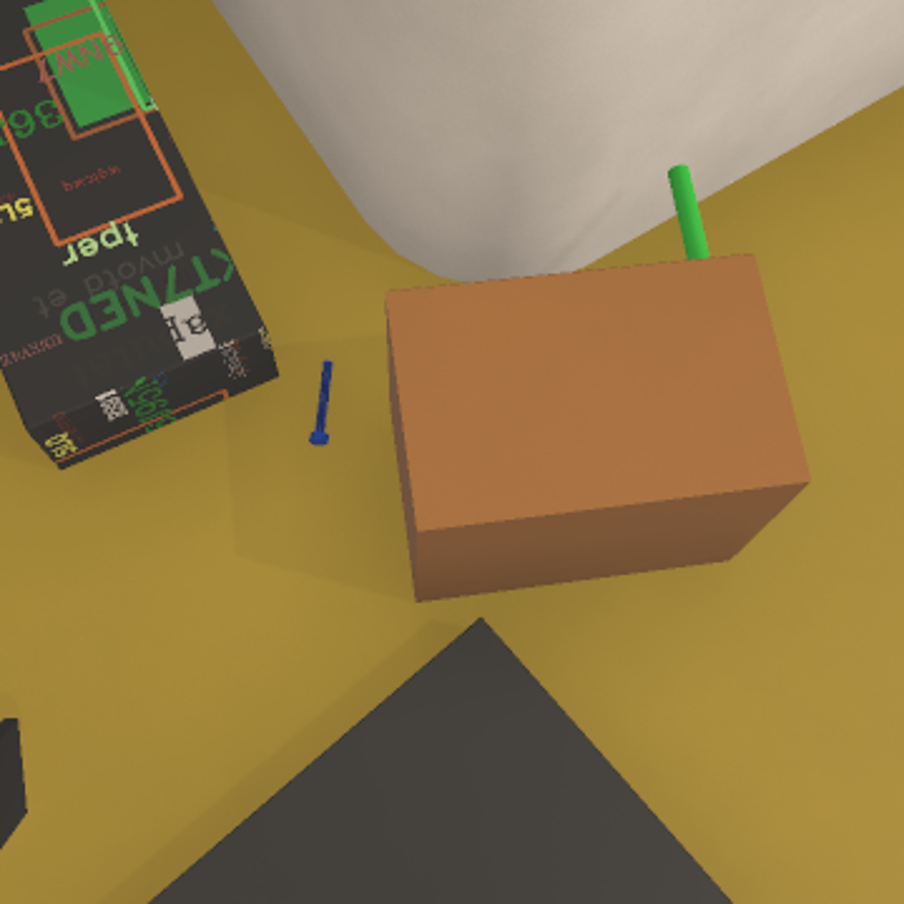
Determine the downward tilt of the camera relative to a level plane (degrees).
70°.
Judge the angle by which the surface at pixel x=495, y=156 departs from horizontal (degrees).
90°.
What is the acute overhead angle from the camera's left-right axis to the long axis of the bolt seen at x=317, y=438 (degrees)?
86°.
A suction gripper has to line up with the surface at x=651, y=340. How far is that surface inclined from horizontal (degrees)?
0°.
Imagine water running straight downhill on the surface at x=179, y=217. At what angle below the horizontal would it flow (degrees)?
0°.
